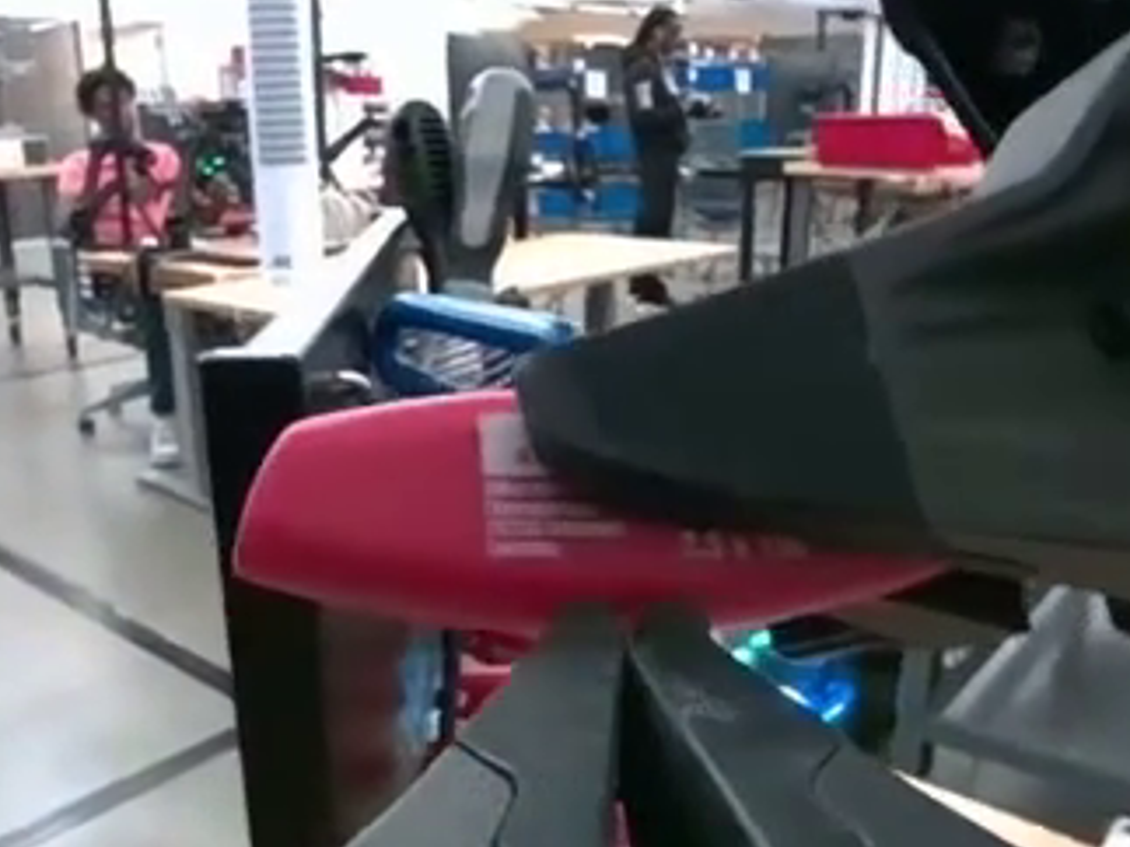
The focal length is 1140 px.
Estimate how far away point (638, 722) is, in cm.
8.8
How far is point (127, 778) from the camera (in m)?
2.240
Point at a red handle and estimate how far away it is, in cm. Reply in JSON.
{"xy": [439, 502], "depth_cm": 11.4}
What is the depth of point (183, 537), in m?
3.471
